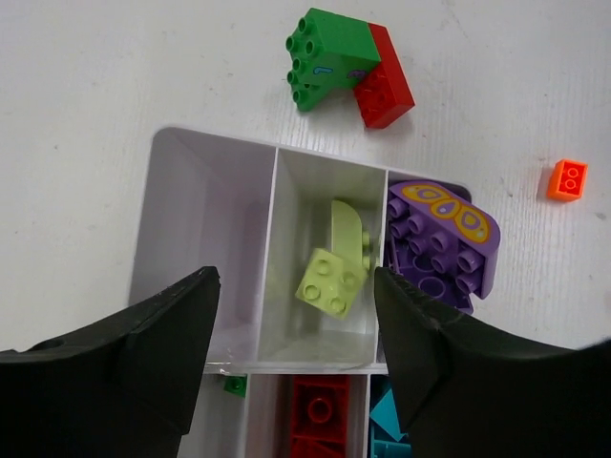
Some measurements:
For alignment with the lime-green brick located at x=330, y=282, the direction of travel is right.
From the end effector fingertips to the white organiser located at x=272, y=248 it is 0.02 meters.
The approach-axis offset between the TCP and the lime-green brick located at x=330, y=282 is 0.04 meters.
